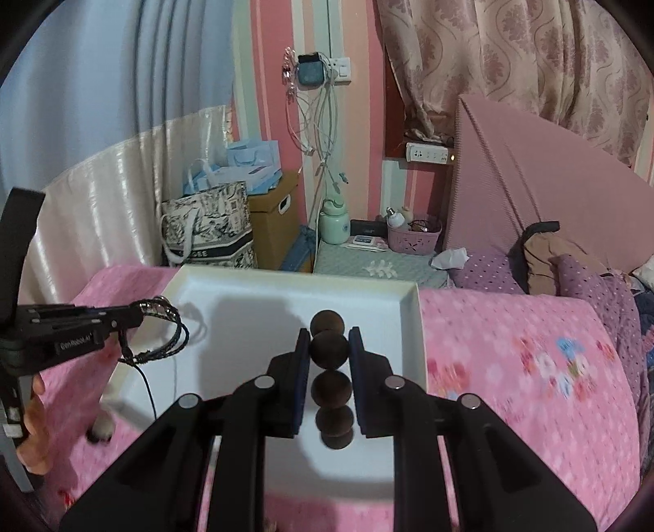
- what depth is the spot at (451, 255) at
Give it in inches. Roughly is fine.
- 29 inches.
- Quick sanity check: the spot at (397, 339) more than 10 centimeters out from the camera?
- Yes.
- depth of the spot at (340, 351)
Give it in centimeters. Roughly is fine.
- 11 centimeters.
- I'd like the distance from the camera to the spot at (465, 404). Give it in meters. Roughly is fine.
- 0.06 meters.
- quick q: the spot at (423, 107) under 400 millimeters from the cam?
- No.
